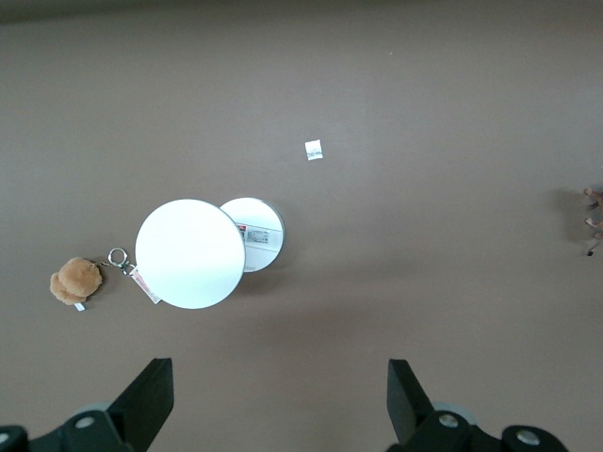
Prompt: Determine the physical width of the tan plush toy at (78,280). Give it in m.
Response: 0.08 meters

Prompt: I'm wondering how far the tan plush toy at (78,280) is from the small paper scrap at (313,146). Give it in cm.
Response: It's about 43 centimeters.

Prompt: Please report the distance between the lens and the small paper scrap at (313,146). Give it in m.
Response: 0.59 meters, roughly.

